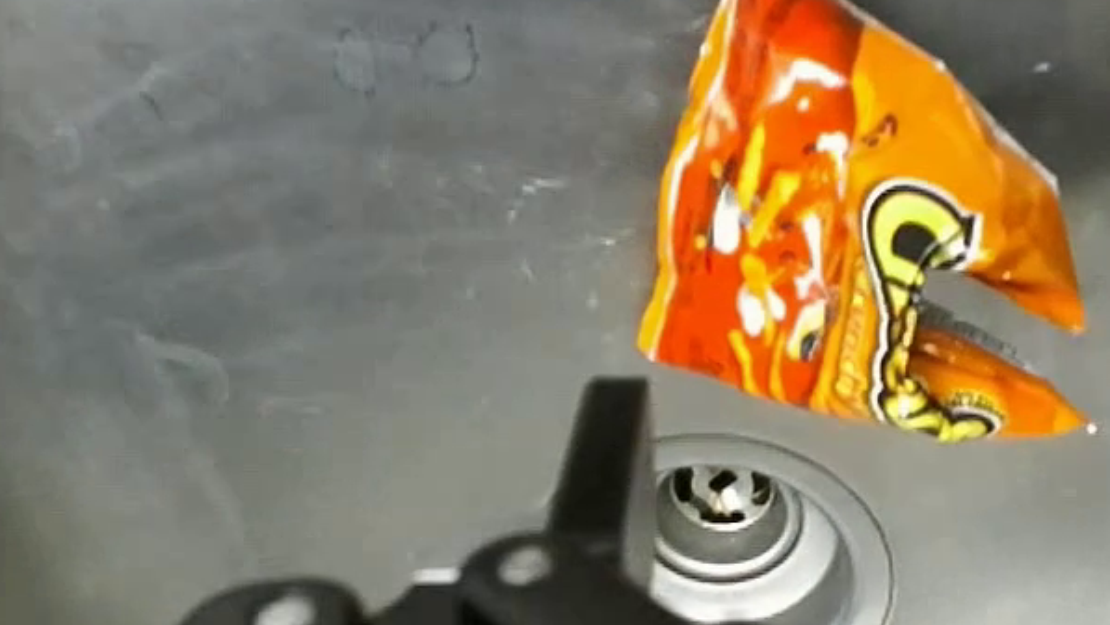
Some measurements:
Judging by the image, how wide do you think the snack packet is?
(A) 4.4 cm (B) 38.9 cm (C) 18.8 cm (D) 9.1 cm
D
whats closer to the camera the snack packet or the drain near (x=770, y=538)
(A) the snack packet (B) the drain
A
